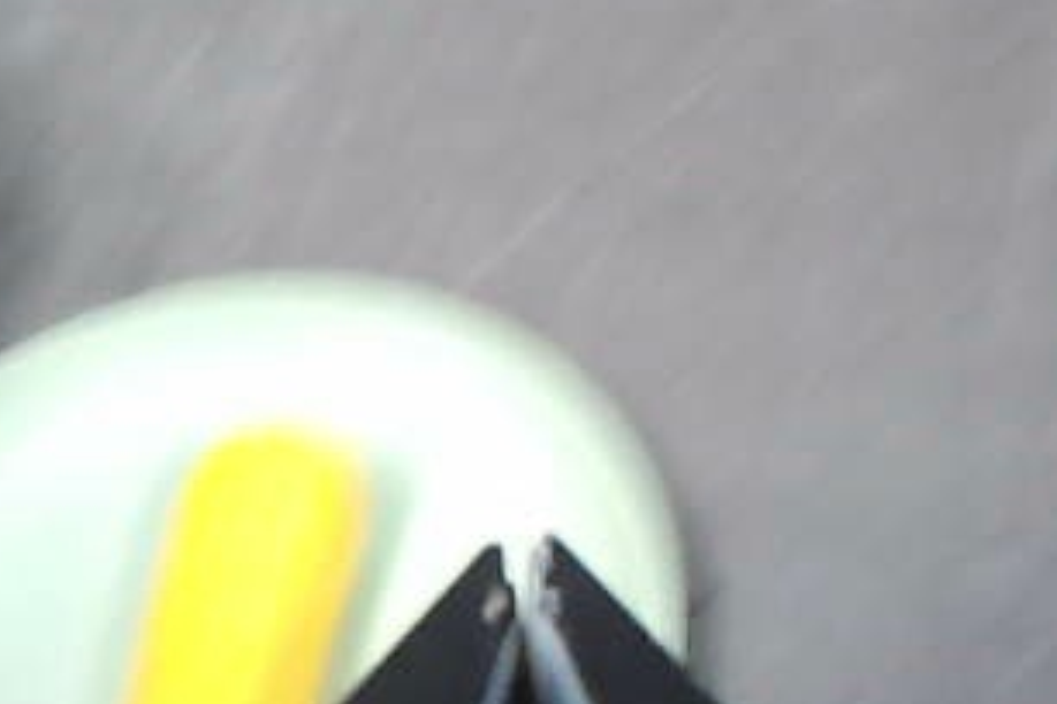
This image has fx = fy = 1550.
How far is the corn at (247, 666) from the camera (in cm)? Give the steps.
Physical span ≈ 3.8 cm
Endpoints: (139, 636), (319, 686)
Span in pixels = √((319 - 139)² + (686 - 636)²) = 187 px
Distance = focal length × physical span / span in pixels = 1550 × 3.8 / 187 = 31.5 cm
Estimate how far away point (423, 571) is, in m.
0.367
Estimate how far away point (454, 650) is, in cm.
10.7
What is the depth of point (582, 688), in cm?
10.1
